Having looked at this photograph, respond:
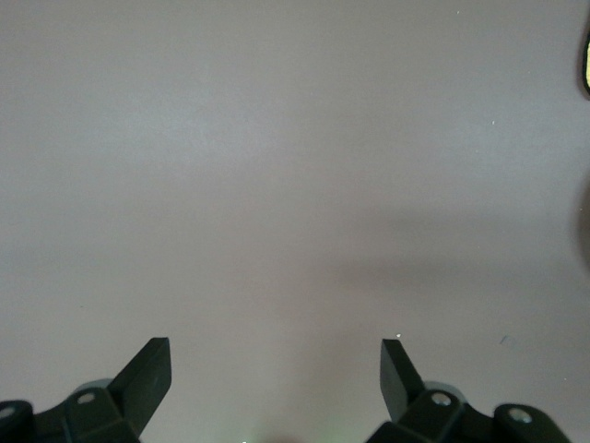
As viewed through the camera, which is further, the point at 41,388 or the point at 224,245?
the point at 41,388

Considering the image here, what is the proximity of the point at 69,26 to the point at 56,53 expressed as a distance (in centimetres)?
4.8

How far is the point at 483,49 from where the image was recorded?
560 mm

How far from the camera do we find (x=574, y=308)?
2.040ft

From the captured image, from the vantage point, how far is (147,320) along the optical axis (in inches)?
25.51

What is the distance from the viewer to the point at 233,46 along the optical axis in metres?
0.570

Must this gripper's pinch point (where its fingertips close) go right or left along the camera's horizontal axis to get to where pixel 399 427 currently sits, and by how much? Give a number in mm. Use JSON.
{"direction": "right", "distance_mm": 35}

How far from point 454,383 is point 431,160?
0.407 meters

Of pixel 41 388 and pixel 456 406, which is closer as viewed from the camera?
pixel 456 406

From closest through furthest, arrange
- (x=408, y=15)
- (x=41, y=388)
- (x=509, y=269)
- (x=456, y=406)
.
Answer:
(x=456, y=406), (x=408, y=15), (x=509, y=269), (x=41, y=388)

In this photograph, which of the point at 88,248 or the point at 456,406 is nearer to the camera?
the point at 456,406

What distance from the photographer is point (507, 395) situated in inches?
25.57

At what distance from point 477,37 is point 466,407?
0.613 metres

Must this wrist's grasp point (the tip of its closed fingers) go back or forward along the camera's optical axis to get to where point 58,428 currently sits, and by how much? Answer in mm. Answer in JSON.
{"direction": "back", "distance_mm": 67}

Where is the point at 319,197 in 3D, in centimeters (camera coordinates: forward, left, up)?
(60.3, -3.6, 4.8)

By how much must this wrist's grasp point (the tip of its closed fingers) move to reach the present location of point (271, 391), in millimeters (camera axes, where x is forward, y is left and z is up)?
(498, 39, -247)

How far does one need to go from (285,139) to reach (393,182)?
0.632 feet

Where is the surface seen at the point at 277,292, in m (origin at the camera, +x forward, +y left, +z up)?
(0.632, 0.035, -0.117)

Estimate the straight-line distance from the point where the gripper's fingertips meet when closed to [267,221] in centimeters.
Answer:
45.5

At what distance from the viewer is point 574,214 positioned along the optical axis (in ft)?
1.956

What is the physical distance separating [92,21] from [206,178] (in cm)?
30.6

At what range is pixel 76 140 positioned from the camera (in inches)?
23.66

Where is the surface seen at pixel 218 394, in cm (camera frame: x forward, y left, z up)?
(66.7, 15.0, -31.7)

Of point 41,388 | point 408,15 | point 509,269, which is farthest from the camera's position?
point 41,388

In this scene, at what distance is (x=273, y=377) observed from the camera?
65.8 centimetres

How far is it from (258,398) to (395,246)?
378 mm

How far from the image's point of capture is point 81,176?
610mm
